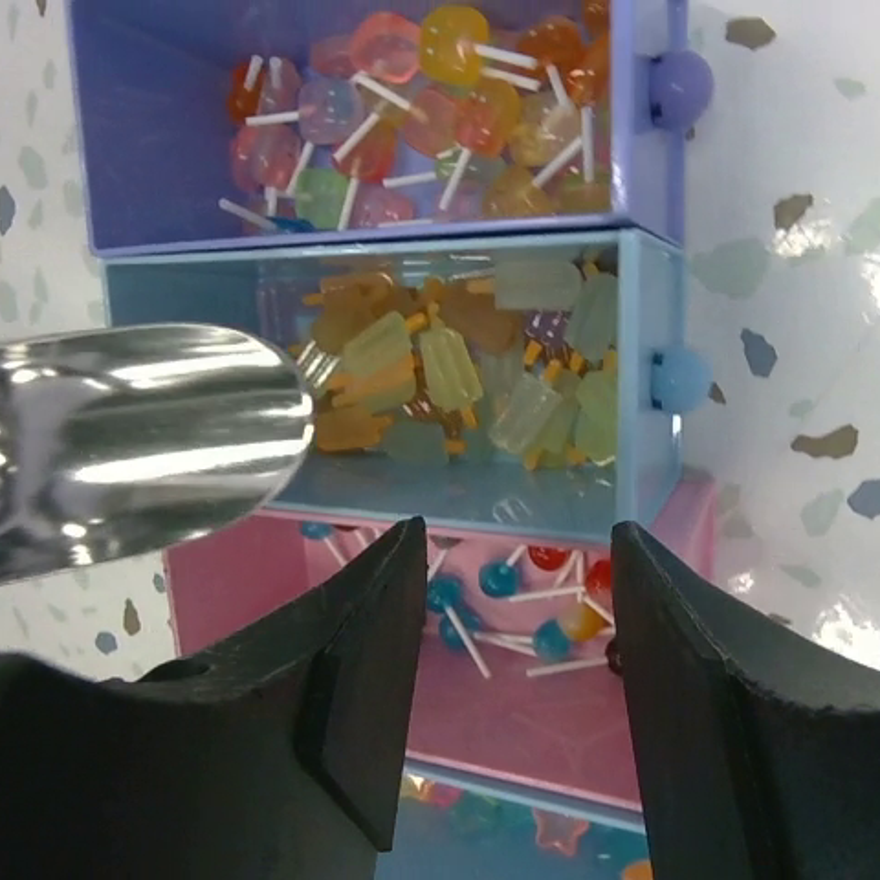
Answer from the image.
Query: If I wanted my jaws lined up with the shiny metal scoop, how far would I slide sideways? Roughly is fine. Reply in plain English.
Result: 4 inches left, roughly.
